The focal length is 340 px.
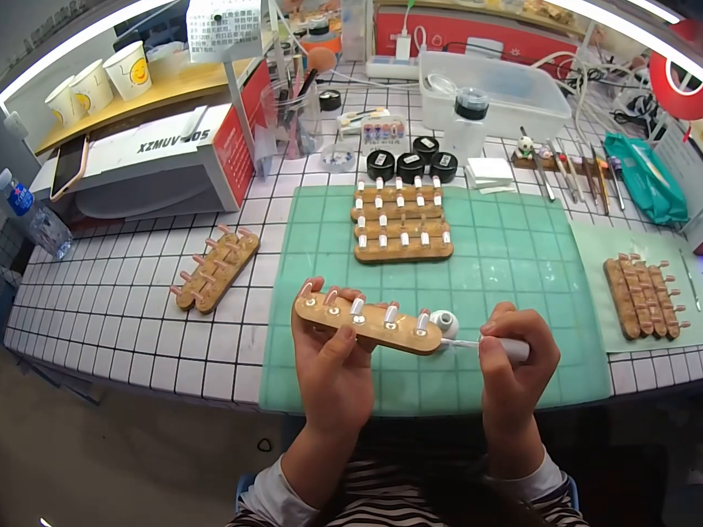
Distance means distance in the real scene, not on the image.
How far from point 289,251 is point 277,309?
0.076 meters

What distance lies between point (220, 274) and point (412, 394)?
0.851 feet

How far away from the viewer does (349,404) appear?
267 millimetres

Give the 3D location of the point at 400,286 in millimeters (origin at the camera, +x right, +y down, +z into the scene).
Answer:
(55, 26, 376)

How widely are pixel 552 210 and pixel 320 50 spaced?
0.396 meters

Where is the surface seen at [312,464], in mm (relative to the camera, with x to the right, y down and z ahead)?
(-43, 186, 275)

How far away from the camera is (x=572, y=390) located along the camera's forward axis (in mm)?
291

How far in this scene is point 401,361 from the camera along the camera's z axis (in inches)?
13.09

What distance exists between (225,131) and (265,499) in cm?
43.3

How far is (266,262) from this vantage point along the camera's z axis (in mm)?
410

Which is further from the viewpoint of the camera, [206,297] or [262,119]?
[262,119]

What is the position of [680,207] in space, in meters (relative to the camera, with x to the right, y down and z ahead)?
(0.534, -0.113, 0.354)

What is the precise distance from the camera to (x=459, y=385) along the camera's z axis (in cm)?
31.3

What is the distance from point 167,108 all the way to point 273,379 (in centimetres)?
39.2

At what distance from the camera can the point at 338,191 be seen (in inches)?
18.05

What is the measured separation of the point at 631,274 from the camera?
32.6 cm

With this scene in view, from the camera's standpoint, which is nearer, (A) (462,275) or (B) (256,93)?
(A) (462,275)

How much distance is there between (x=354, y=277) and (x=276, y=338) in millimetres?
112

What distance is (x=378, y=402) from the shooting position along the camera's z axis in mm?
310

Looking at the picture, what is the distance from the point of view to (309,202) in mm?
450

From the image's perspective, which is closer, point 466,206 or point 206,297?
point 206,297
